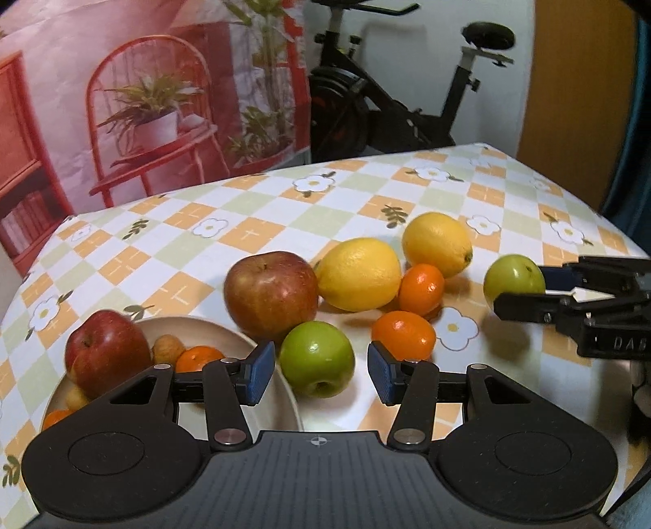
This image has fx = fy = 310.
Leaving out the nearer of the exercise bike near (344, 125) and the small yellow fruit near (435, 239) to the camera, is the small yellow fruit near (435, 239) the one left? no
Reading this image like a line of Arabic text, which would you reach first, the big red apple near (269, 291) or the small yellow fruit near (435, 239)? the small yellow fruit
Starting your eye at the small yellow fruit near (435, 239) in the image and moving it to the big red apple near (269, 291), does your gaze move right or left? left
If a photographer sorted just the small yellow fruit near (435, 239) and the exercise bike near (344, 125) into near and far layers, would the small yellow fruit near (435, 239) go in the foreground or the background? the foreground
